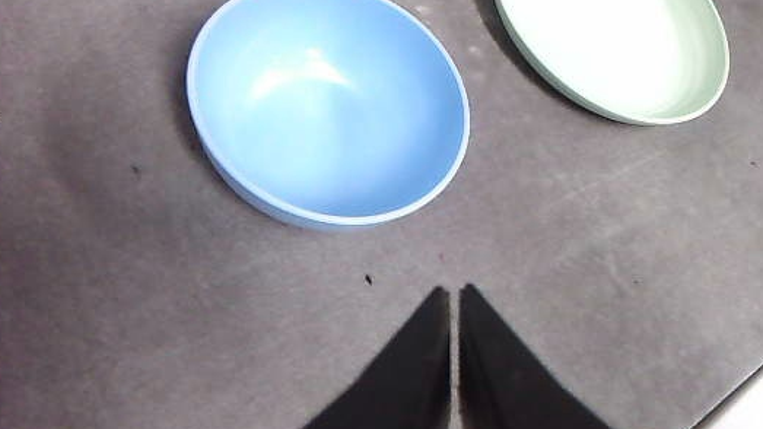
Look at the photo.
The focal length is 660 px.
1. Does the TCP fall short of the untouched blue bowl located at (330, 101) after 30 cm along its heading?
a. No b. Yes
a. No
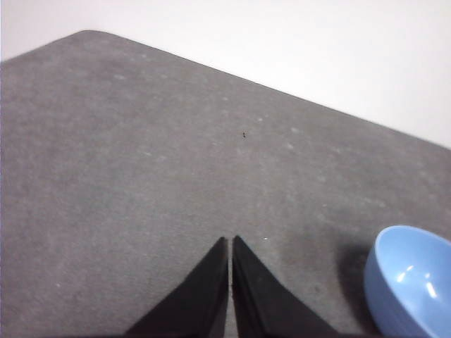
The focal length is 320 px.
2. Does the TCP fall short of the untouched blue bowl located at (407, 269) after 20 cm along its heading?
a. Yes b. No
b. No
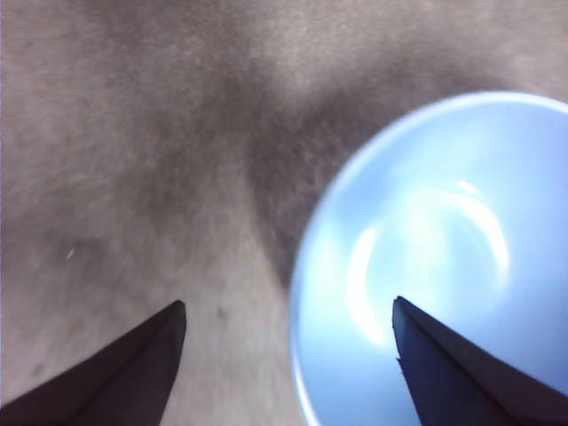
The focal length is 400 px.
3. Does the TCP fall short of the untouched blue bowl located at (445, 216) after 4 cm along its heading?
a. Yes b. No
a. Yes
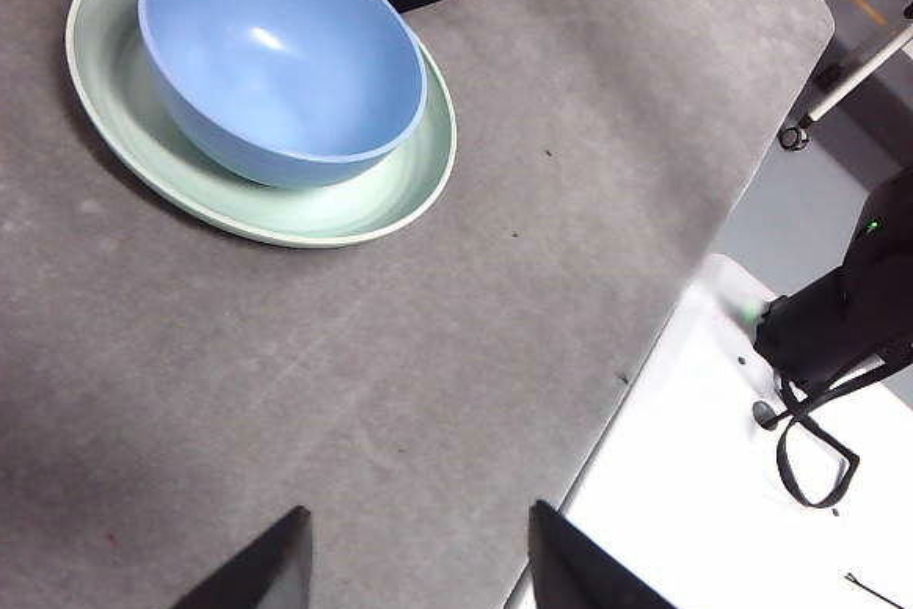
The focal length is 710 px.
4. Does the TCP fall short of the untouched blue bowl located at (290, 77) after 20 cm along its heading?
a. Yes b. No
a. Yes
